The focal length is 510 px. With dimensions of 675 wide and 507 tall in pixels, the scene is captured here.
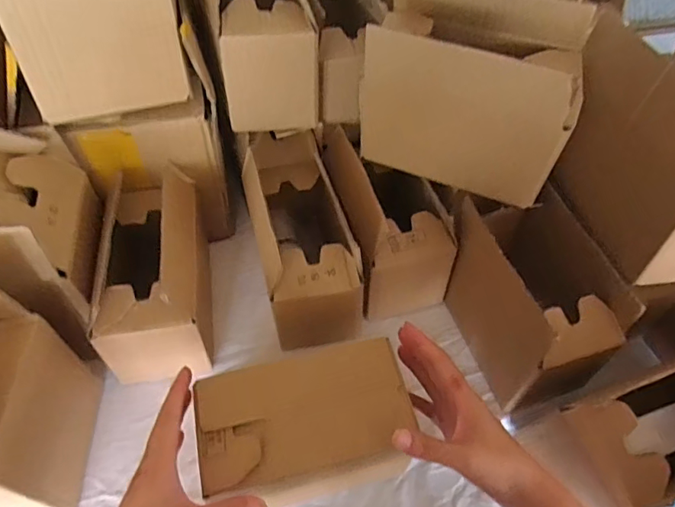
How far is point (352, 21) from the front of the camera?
2.101ft

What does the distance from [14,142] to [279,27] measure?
26.4 cm

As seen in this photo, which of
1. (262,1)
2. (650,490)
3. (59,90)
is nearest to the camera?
(650,490)

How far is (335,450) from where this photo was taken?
0.401 m

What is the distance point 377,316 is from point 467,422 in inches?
8.51

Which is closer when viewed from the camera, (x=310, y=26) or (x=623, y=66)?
(x=623, y=66)

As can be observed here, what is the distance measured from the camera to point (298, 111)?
533mm

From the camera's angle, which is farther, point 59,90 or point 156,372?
point 156,372

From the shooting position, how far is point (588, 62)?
1.445 ft

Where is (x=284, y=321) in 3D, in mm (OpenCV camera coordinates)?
(-55, 70, 521)

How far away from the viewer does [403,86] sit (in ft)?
1.433

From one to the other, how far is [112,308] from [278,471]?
0.214 m

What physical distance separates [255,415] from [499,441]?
0.638ft

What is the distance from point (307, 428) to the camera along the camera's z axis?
16.20 inches

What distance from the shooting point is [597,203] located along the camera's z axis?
1.499 ft

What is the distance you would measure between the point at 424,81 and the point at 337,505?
39.7 centimetres

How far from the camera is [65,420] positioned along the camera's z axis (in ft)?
1.496

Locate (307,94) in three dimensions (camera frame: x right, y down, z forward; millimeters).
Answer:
(-31, -164, 520)

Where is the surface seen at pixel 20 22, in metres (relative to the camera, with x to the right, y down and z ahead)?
(-0.247, -0.180, 0.394)

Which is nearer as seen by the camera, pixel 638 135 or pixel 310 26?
pixel 638 135

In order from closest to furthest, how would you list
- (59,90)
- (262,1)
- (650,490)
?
(650,490) → (59,90) → (262,1)

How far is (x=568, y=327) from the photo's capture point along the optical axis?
45.5 centimetres

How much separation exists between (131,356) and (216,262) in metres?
0.187
